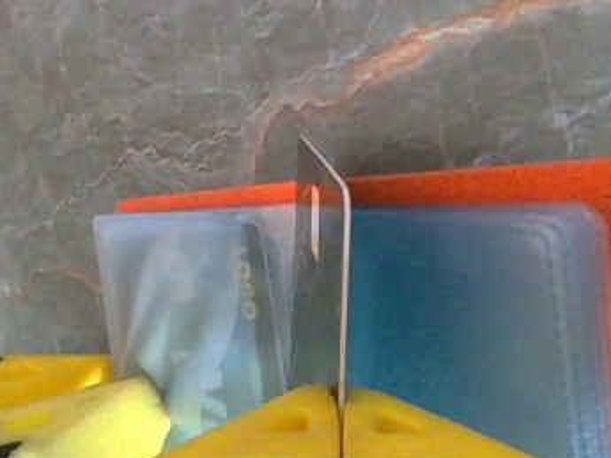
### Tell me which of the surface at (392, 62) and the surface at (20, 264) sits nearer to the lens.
surface at (392, 62)

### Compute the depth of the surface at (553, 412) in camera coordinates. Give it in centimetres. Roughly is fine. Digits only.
10

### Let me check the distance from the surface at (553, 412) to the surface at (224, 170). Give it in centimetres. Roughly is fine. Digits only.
9

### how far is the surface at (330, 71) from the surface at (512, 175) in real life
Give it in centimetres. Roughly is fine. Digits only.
4

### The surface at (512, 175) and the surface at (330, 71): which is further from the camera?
surface at (330, 71)

